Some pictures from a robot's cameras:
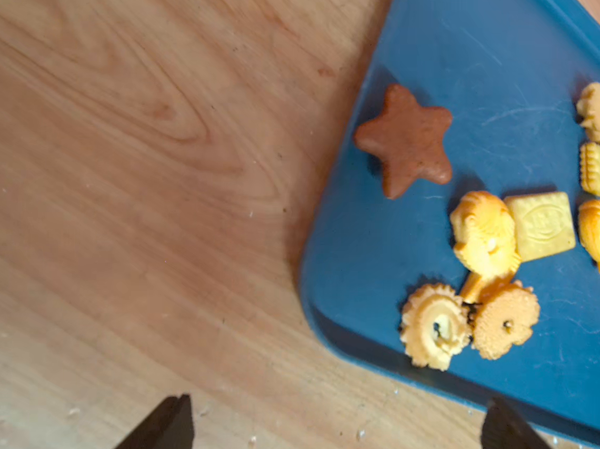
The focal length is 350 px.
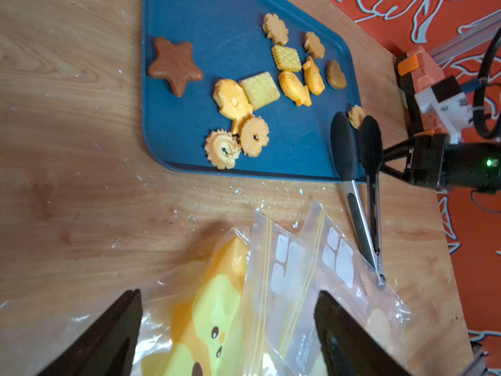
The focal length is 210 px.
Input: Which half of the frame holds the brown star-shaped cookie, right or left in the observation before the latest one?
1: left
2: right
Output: 2: right
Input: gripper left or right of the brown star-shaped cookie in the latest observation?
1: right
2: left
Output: 1: right
